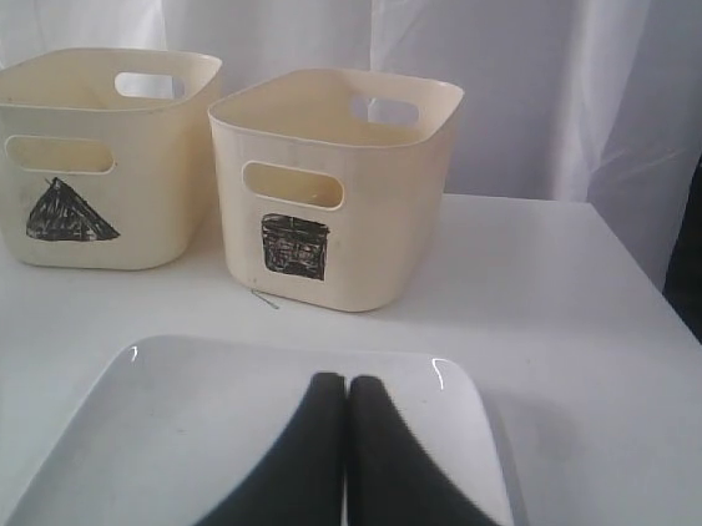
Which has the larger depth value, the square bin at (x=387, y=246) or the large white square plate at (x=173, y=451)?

the square bin

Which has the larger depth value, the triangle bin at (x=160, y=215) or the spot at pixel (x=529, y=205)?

the spot at pixel (x=529, y=205)

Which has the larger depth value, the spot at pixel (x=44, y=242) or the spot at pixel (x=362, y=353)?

the spot at pixel (x=44, y=242)

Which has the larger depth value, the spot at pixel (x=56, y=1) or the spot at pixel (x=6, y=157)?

the spot at pixel (x=56, y=1)

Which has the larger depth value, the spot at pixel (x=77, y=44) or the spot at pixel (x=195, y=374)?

the spot at pixel (x=77, y=44)

